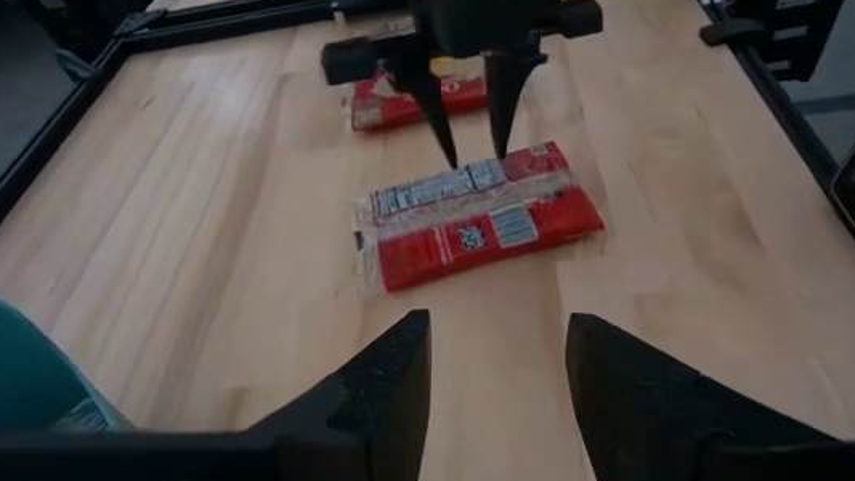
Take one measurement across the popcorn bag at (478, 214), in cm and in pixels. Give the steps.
True size: about 17.6 cm
Edges: (359, 248), (578, 186)
Apparent size = sqrt((578 - 359)^2 + (248 - 186)^2) = 228 px
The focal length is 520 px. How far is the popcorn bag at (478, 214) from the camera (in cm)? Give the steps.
Depth = focal length * true size / apparent size = 520 * 17.6 / 228 = 40.1 cm
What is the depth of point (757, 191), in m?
0.382
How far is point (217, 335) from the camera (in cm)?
37.7
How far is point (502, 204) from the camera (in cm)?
39.5
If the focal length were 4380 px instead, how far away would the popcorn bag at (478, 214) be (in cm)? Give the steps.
Depth = focal length * true size / apparent size = 4380 * 17.6 / 228 = 338.1 cm
